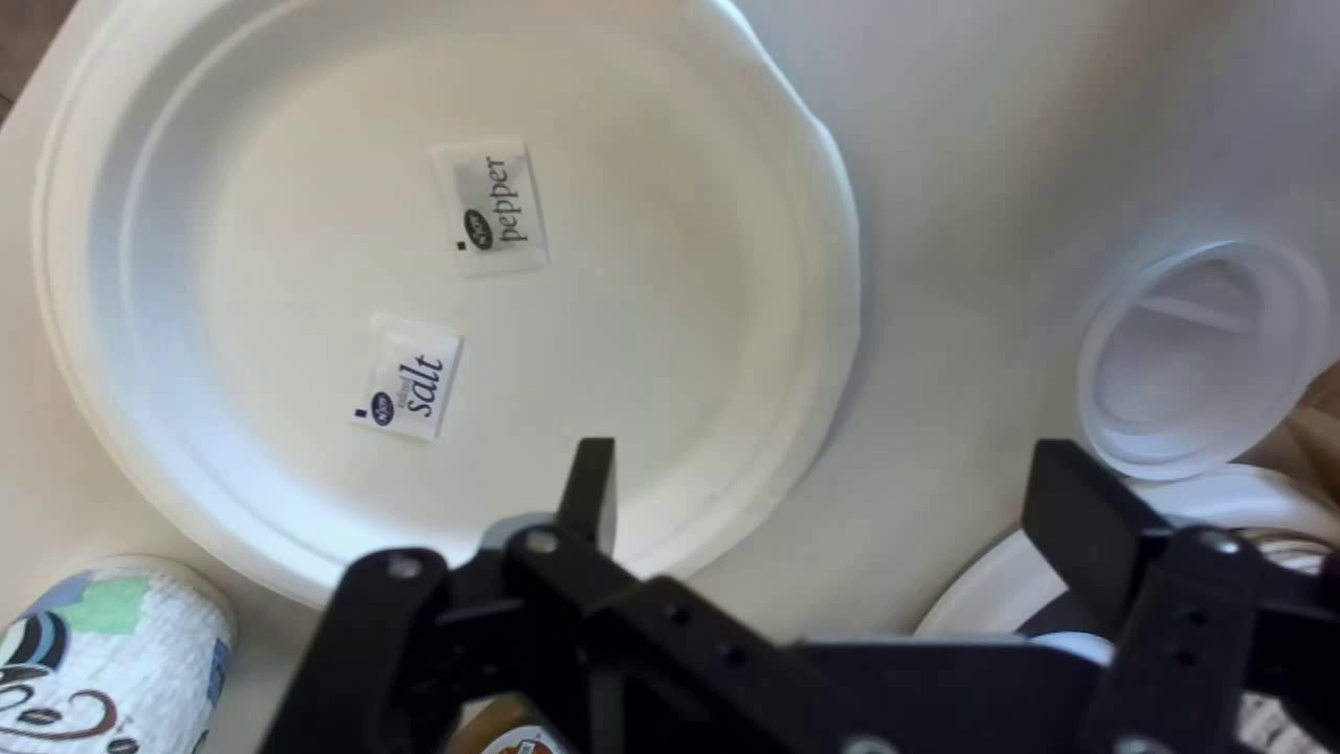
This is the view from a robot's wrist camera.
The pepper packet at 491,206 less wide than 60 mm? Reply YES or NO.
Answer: YES
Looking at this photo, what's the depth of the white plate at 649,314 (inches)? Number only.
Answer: 9.7
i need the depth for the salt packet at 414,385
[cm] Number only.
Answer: 24.4
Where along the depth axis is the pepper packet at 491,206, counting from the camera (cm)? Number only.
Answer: 22.4
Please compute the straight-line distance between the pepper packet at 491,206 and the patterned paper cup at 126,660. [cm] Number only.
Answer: 16.6
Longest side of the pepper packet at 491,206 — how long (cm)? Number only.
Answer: 3.8
